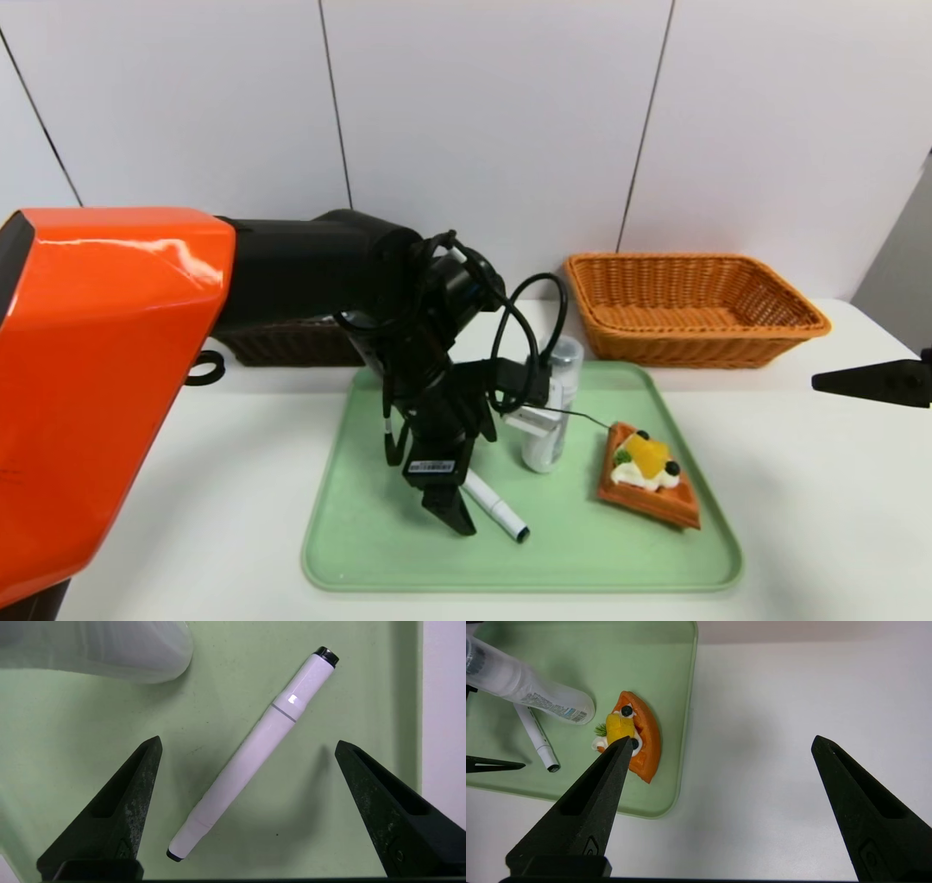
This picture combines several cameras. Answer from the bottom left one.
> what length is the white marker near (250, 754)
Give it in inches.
Around 6 inches.
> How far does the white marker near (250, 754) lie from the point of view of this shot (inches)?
Around 5 inches.
